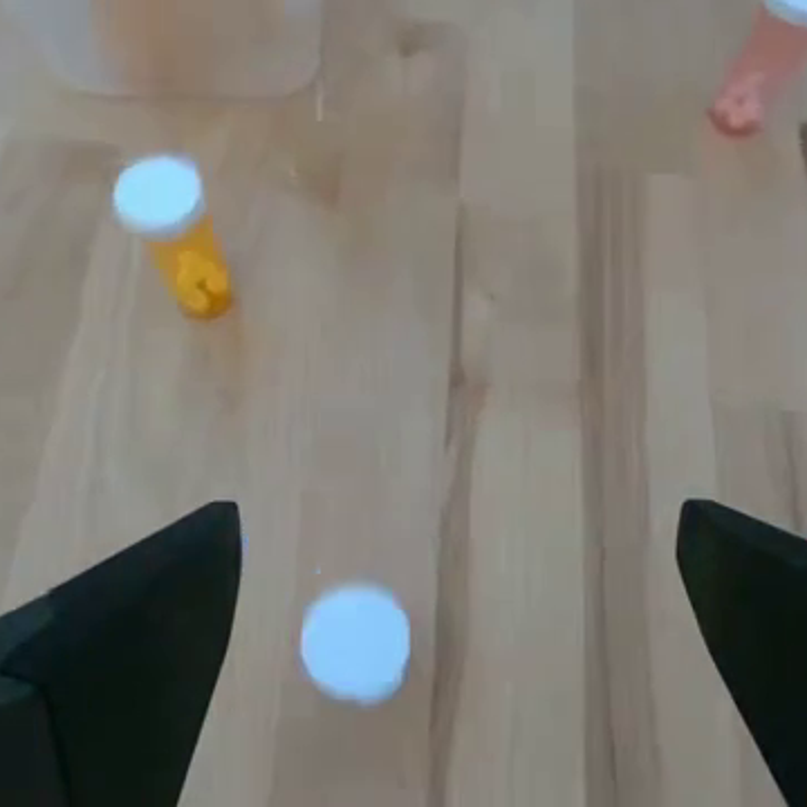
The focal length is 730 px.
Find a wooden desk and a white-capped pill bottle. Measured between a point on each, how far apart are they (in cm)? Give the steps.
Wooden desk: at (527, 337), depth ≈ 26.4 cm
White-capped pill bottle: at (350, 642), depth ≈ 16.9 cm
Offset in the image plane ≈ 10.0 cm
Depth offset = 26.4 - 16.9 = 9.5 cm
Total distance = √(offset in the image plane² + depth offset²) = √(10.0² + 9.5²) = 13.8 cm
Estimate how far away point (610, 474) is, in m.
0.246
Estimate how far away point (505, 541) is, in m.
0.238
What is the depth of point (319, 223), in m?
0.281
